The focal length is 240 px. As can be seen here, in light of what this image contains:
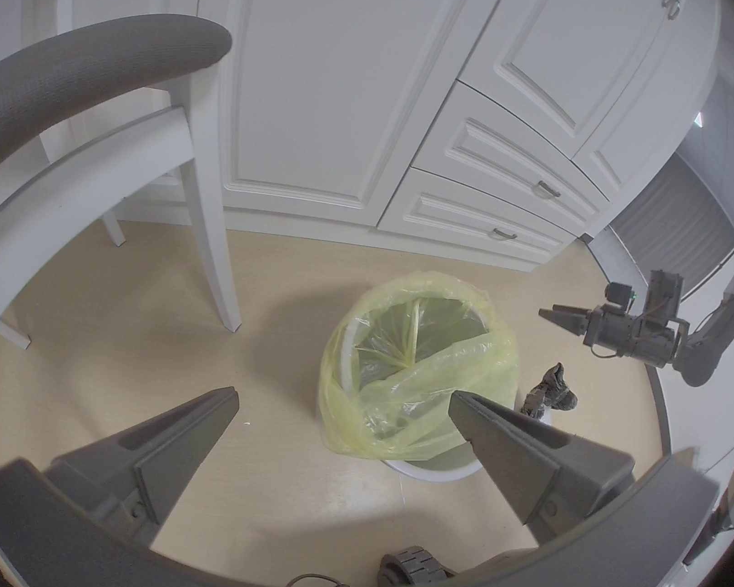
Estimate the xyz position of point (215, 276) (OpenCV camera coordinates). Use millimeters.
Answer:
(-185, -20, 254)

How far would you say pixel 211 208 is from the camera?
17.9 cm

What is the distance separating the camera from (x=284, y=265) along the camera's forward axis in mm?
520

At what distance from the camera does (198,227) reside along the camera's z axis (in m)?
0.19

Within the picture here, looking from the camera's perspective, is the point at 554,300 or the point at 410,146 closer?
the point at 410,146

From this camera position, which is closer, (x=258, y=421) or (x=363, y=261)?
(x=258, y=421)

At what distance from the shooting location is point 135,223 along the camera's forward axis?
40.5 centimetres

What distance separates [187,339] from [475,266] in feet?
2.81

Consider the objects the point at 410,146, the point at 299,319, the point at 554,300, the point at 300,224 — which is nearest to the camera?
the point at 410,146

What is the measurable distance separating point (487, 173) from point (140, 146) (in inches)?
22.64

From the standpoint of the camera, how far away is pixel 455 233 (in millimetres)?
628

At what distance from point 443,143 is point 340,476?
625mm

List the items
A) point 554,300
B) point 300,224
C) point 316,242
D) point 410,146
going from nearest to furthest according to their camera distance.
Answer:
point 410,146 → point 300,224 → point 316,242 → point 554,300

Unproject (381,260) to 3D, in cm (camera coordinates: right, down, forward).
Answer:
(4.0, -9.1, 64.3)

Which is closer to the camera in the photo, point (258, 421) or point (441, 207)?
point (258, 421)

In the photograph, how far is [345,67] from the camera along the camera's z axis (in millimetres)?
255

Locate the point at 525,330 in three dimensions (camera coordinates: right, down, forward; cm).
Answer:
(54.6, 13.1, 73.2)

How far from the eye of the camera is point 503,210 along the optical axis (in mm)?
566

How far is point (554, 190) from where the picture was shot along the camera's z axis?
0.51 m

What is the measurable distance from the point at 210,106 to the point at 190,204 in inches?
3.79

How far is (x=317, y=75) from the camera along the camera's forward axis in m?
0.26

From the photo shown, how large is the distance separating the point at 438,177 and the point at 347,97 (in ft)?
0.82

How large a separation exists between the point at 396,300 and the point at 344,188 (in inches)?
11.73
